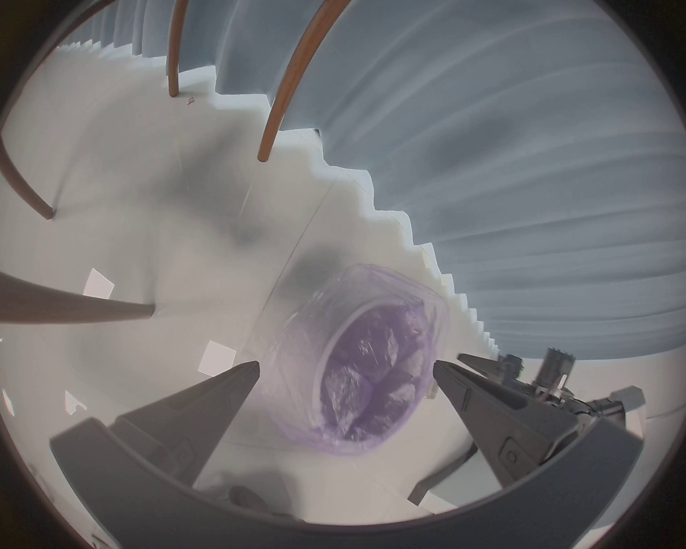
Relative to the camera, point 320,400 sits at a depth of 17.7 cm.
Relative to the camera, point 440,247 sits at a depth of 67.9 cm.
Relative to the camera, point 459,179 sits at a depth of 33.1 cm.
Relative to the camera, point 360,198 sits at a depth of 55.3 cm.
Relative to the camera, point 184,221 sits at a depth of 29.4 cm.
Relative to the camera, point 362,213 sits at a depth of 55.5 cm.
